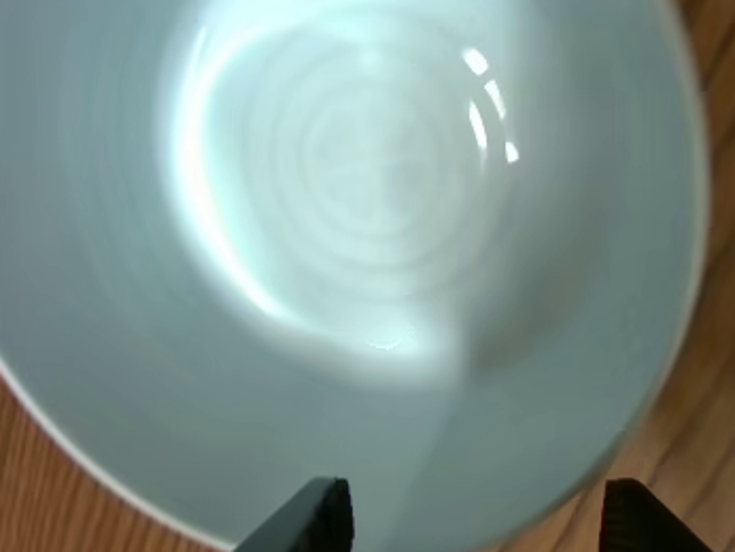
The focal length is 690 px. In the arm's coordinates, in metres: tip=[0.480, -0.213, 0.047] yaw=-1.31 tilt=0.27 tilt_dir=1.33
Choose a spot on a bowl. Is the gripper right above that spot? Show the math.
Bowl: at (306, 128)
Spot straight below the gripper: (518, 378)
Gap right in the picture ≈ -0.045 m
Gap up in the picture ≈ 0.047 m
Picture right, in the arm's axes = (cos(yaw), sin(yaw)) = (cos(-1.31), sin(-1.31)) = (0.258, -0.966)
Picture up, in the arm's axes = (-sin(yaw), cos(yaw)) = (0.966, 0.258)
Move = gap right × picture right + gap up × picture up = -0.045 × (0.258, -0.966) + 0.047 × (0.966, 0.258) = (0.034, 0.056) m
Target = tip + move = (0.480, -0.213) + (0.034, 0.056) = (0.514, -0.157) m
Distance to move = √(0.034² + 0.056²) = 0.066 m
Lined up (within 0.02 m)? 0.066 ≥ 0.02, so no
